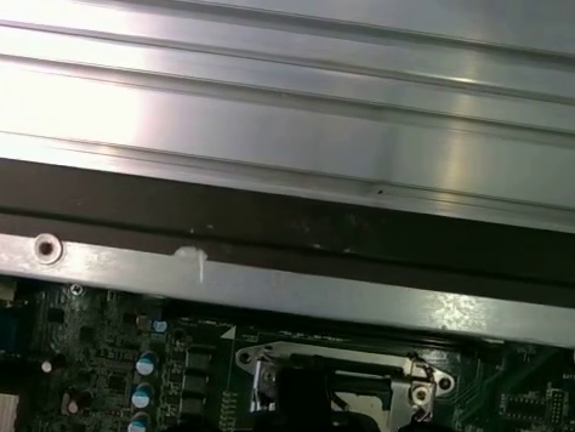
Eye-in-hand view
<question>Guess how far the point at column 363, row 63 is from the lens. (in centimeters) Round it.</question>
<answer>Roughly 25 cm.</answer>
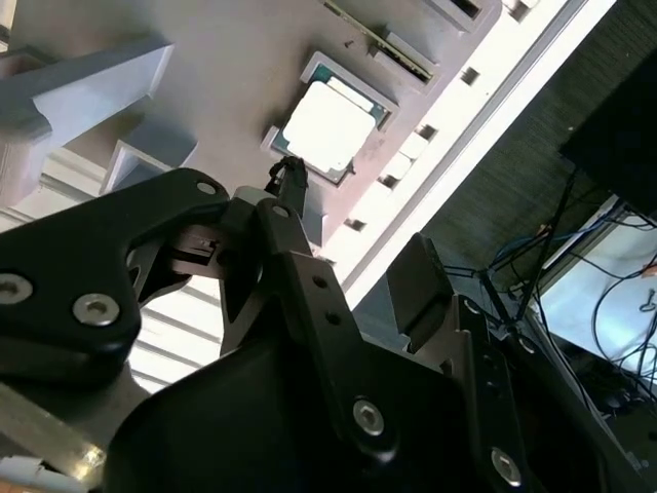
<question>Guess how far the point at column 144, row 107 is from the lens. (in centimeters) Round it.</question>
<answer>Roughly 24 cm.</answer>
